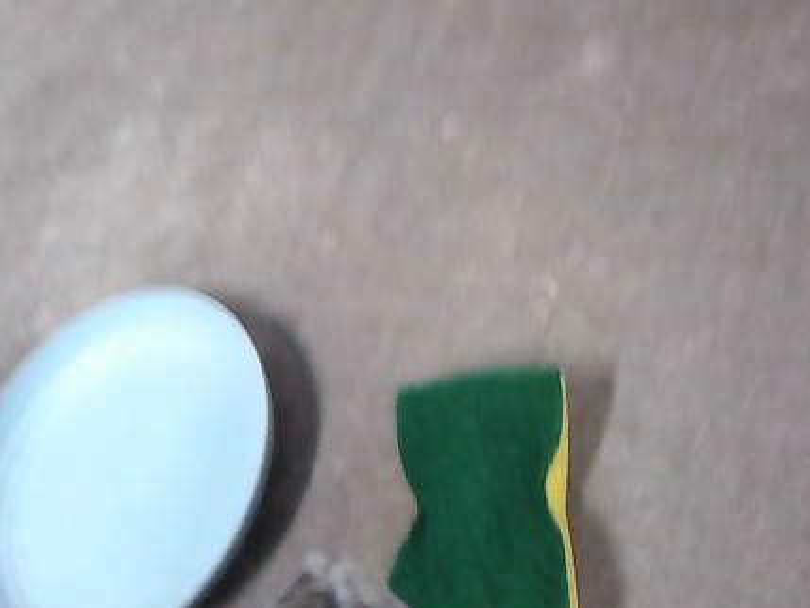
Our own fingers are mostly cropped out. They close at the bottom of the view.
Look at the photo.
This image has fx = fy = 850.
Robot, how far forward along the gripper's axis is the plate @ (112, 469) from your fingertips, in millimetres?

about 287 millimetres

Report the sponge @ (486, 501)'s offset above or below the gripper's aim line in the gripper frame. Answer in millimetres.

64 millimetres down

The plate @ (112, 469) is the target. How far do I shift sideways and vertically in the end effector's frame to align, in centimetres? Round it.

11 centimetres to the left and 11 centimetres down

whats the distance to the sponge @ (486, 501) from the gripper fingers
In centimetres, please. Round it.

about 18 centimetres

